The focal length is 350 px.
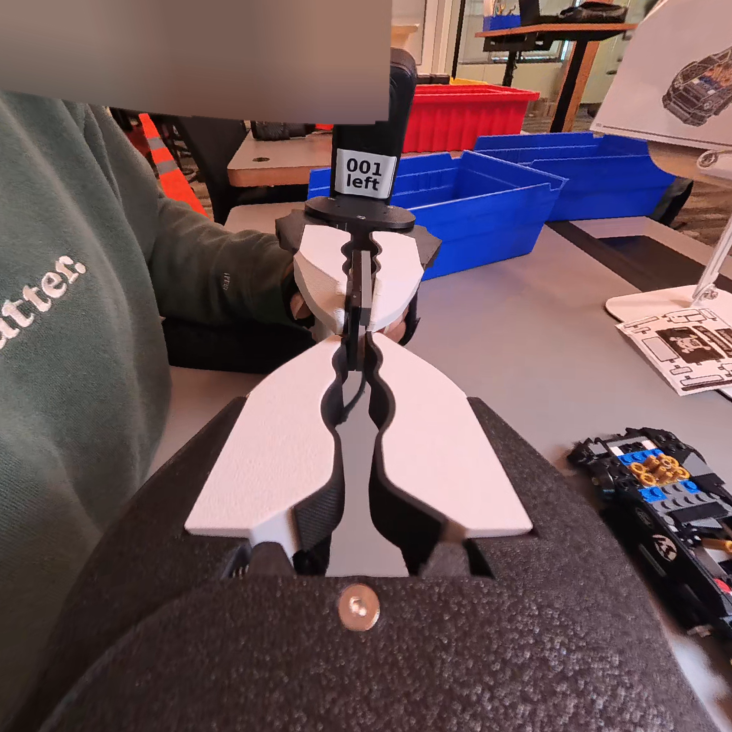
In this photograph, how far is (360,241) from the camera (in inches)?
8.57

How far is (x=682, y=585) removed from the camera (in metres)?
0.188

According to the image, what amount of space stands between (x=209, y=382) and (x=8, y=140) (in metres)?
0.201

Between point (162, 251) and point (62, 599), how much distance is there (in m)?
0.278

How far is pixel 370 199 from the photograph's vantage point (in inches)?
9.85

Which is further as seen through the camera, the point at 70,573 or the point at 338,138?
the point at 338,138

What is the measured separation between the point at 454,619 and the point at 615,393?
33.7 centimetres

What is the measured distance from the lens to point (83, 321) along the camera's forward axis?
206mm

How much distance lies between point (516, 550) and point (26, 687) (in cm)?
21.1

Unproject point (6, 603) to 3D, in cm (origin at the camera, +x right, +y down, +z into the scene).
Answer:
(-15.3, 10.1, 14.6)

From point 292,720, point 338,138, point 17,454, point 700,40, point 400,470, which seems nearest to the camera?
point 292,720

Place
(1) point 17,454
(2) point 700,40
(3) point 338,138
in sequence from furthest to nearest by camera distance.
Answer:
(2) point 700,40 > (3) point 338,138 > (1) point 17,454

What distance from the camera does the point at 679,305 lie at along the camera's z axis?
413mm

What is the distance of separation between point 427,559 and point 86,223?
27.9 cm

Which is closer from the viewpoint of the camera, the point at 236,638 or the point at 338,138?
the point at 236,638

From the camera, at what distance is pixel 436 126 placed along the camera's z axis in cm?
73.7

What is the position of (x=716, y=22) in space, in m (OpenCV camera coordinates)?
(0.273, -0.269, 0.276)

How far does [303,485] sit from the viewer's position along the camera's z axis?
0.071 m

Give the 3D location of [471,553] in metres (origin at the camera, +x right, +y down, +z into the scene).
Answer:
(0.018, 0.033, 0.062)

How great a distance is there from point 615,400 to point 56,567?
0.396 m

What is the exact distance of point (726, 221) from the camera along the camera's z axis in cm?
248.4

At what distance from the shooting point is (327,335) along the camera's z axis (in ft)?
0.663
